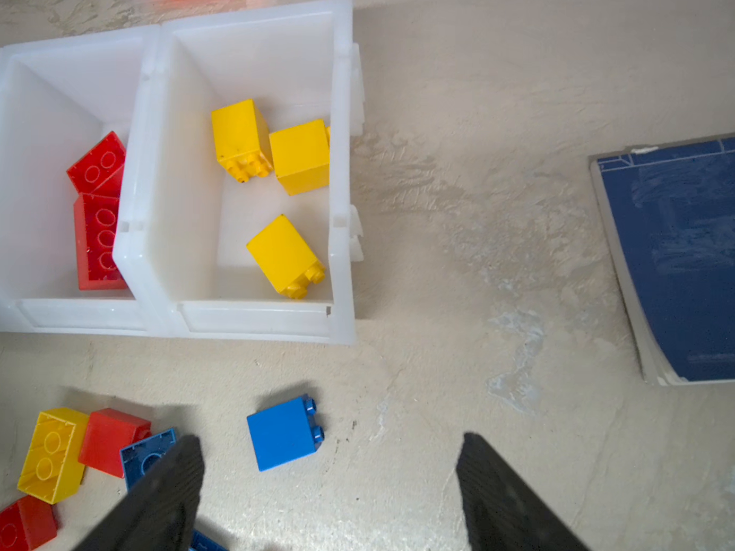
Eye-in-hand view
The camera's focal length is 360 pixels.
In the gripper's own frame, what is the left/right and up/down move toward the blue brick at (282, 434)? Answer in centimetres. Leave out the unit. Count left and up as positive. (2.8, -10.6)
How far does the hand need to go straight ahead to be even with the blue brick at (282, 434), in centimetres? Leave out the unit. 9.1
